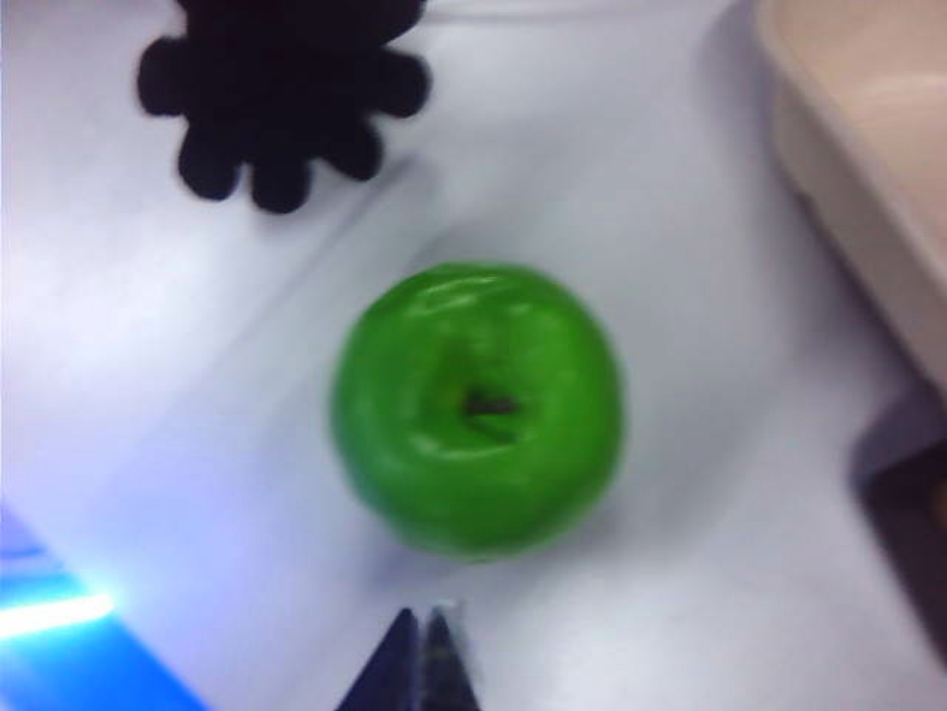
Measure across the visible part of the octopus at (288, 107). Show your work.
True size ≈ 8.5 cm
Endpoints: (141, 107), (422, 107)
Size in the image = 422 - 141 = 281 px
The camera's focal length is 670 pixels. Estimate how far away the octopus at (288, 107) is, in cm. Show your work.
Depth = focal length × true size / size in the image = 670 × 8.5 / 281 = 20.3 cm
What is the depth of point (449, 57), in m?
0.249
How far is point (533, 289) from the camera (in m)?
0.170
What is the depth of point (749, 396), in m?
0.226
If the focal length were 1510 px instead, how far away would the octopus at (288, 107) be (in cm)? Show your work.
Depth = focal length × true size / size in the image = 1510 × 8.5 / 281 = 45.7 cm
